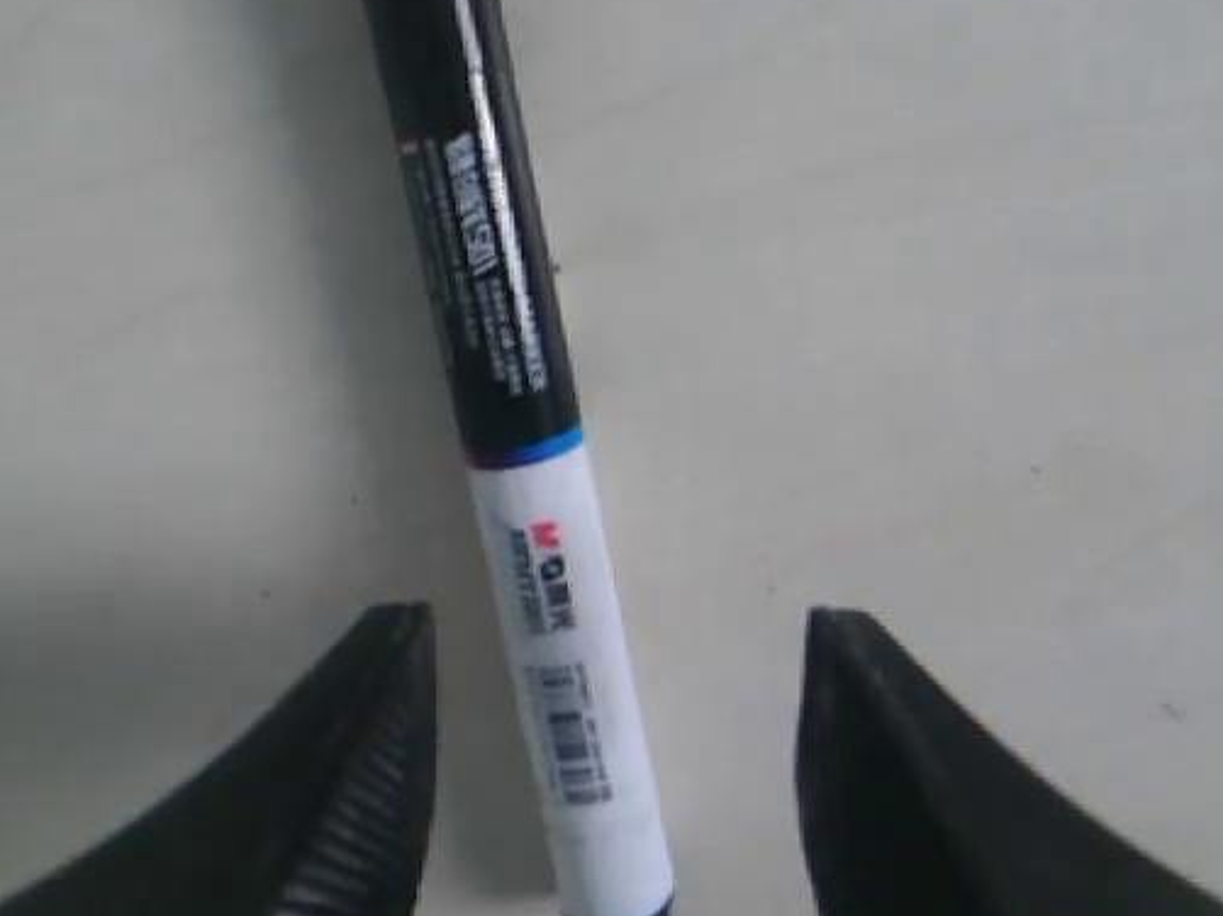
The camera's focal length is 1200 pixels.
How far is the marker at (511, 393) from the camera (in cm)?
13.8
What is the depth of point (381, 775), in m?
0.10
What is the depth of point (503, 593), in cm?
14.4
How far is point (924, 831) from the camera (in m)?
0.08
